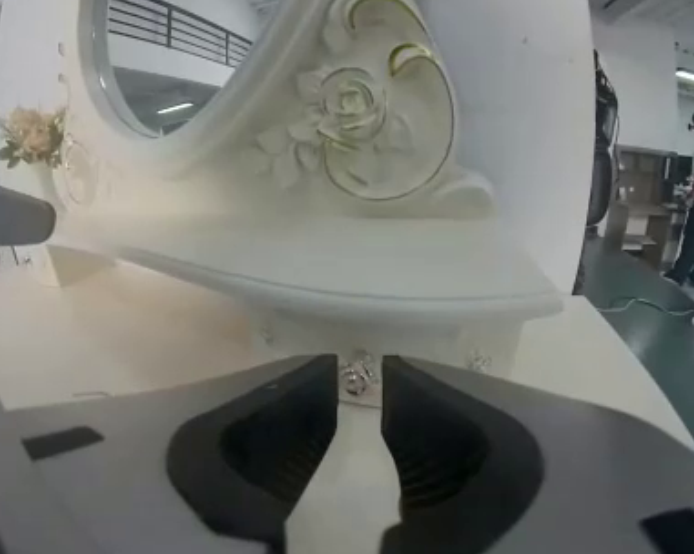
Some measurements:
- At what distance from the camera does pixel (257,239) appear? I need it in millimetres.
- around 203 mm
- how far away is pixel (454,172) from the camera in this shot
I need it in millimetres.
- around 203 mm
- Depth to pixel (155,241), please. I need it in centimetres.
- around 20.8 cm
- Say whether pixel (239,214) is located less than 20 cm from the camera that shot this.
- no
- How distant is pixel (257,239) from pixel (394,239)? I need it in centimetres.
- around 10.2 cm
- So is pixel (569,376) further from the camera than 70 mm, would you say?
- yes
